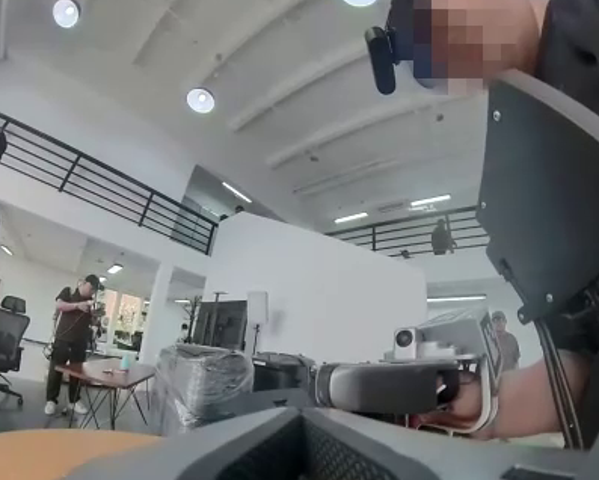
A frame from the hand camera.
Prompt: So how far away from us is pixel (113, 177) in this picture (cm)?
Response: Roughly 504.8 centimetres.

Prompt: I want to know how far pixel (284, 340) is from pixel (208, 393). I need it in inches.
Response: Roughly 98.1 inches in a straight line.

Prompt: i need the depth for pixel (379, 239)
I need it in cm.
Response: 637.2 centimetres from the camera.

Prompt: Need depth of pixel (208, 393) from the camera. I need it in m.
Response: About 1.563 metres from the camera.

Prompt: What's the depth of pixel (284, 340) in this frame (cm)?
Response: Roughly 393.2 centimetres from the viewpoint.

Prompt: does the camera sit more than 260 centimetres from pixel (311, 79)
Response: yes

